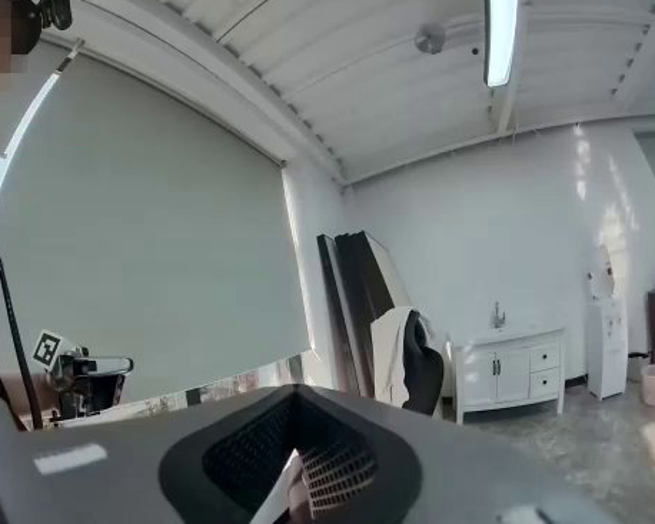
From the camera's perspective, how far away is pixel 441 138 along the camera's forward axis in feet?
7.287

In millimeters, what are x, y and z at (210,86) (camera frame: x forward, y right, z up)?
(1051, -696, 1133)

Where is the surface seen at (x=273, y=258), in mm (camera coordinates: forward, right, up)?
(1510, -382, 28)

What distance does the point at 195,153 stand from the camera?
1075 mm

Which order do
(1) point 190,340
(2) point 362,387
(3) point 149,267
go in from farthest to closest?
(2) point 362,387, (1) point 190,340, (3) point 149,267

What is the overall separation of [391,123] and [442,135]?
667 millimetres

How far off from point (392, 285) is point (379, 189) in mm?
1411

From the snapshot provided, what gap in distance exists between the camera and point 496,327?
6.142 feet

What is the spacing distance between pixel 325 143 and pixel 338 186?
0.610 m

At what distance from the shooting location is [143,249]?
71.0cm

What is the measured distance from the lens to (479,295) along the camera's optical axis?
80.54 inches

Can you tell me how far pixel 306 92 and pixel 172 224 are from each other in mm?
1558

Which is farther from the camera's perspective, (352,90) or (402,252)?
(402,252)

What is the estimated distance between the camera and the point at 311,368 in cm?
157.6

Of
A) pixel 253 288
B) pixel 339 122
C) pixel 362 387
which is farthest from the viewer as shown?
pixel 339 122

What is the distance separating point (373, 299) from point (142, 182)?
63.78 inches

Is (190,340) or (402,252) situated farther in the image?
(402,252)

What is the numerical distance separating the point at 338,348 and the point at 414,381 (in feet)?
2.944

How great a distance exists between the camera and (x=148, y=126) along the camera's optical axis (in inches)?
31.78

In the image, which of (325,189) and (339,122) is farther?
(325,189)

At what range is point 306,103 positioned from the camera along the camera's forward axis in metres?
1.705

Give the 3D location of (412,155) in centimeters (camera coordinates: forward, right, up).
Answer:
(236.6, 100.4, 123.7)

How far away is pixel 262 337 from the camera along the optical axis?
119.8 cm
